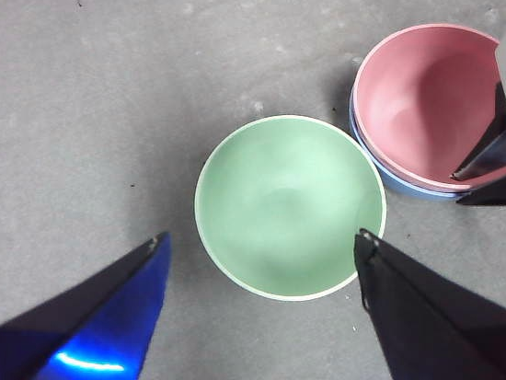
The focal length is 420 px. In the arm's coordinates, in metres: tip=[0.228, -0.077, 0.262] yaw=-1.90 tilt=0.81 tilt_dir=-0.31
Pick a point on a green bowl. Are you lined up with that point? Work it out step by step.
Green bowl: at (291, 205)
Where the gripper would land if lowered vertically: (274, 321)
Gap right in the image ≈ 0.018 m
Gap up in the image ≈ 0.101 m
Image right, in the arm's axes = (cos(yaw), sin(yaw)) = (cos(-1.90), sin(-1.90)) = (-0.323, -0.946)
Image up, in the arm's axes = (-sin(yaw), cos(yaw)) = (0.946, -0.323)
Move = gap right * image right + gap up * image up = 0.018 * (-0.323, -0.946) + 0.101 * (0.946, -0.323) = (0.090, -0.050) m
New position = tip + move = (0.228, -0.077) + (0.090, -0.050) = (0.318, -0.127) m
Distance to move = sqrt(0.090^2 + (-0.050)^2) = 0.103 m
Lined up (within 0.02 m)? 0.103 >= 0.02, so no
